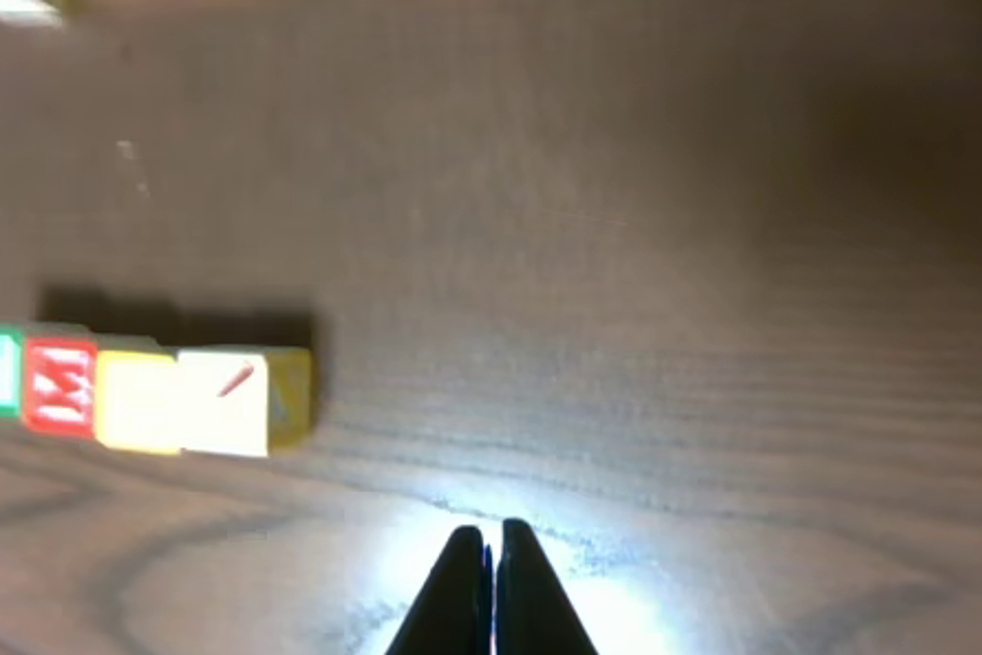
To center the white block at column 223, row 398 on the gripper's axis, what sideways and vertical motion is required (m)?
Move the gripper 0.078 m left and 0.040 m down.
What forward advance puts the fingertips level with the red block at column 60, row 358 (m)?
Roughly 0.133 m ahead of the tips.
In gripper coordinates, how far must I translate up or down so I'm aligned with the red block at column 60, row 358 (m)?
The up/down offset of the red block at column 60, row 358 from the tool axis, in the gripper's frame, is 0.036 m down.
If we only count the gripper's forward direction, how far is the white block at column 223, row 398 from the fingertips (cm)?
11.6 cm or so.
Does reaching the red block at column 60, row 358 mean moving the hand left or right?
Going by the photo, left.
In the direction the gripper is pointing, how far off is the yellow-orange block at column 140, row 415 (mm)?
119 mm from the fingertips.
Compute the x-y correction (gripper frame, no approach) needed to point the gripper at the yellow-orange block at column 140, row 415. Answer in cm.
It's 10.7 cm left and 4.9 cm down.
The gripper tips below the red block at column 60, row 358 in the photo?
Yes.
